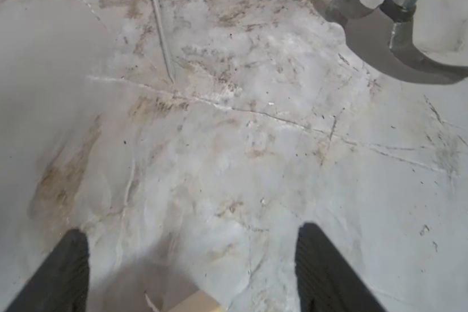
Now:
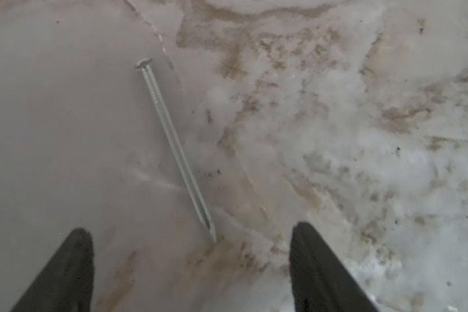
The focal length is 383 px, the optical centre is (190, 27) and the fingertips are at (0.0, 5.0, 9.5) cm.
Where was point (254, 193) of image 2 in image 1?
[158, 72]
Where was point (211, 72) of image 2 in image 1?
[122, 17]
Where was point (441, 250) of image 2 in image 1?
[261, 77]
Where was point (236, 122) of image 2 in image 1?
[141, 40]
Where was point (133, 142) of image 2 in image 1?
[85, 62]
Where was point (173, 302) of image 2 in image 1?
[125, 135]
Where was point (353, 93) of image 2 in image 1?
[202, 12]
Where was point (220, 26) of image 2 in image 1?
out of view
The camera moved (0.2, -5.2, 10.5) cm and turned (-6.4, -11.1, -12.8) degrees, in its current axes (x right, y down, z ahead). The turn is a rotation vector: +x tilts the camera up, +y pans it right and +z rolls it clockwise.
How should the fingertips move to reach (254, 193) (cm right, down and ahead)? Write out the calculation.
In image 1: (158, 72)
Lens distortion: small
Without the rotation = (158, 72) rotated by (6.4, 11.1, 12.8) degrees = (227, 29)
Parallax in y = 29 - 193 = -164 px
Pixels from centre = 29 - 27 = 2 px
Depth = (focal length * move down - pixels from centre * move ahead) / parallax = (383 * (-5.2) - 2 * 10.5) / (-164) = (-1991.6 - 21) / (-164) = -2012.6 / (-164) = 12.3 cm
Right of the camera ≈ 2.1 cm
Down from the camera ≈ 5.0 cm
Offset = (right, down, depth) - fingertips = (2.1, 5.0, 12.3) - (0.0, 5.0, 9.5) = (2.1, 0.0, 2.8) cm
Would closing now pinch that exact spot? no
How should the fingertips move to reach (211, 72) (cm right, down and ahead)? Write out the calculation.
In image 1: (122, 17)
Lens distortion: small
Without the rotation = (122, 17) rotated by (6.4, 11.1, 12.8) degrees = (205, -32)
Parallax in y = -32 - 72 = -104 px
Pixels from centre = -32 - 27 = -59 px
Depth = (focal length * move down - pixels from centre * move ahead) / parallax = (383 * (-5.2) - (-59) * 10.5) / (-104) = (-1991.6 - (-619.5)) / (-104) = -1372.1 / (-104) = 13.2 cm
Right of the camera = (x - centre x) * depth / focal length = (211 - 190) * 13.2 / 383 = 0.7 cm
Down from the camera = (y - centre y) * depth / focal length = (72 - 27) * 13.2 / 383 = 1.6 cm
Offset = (right, down, depth) - fingertips = (0.7, 1.6, 13.2) - (0.0, 5.0, 9.5) = (0.7, -3.4, 3.7) cm
Would closing now pinch that exact spot? no
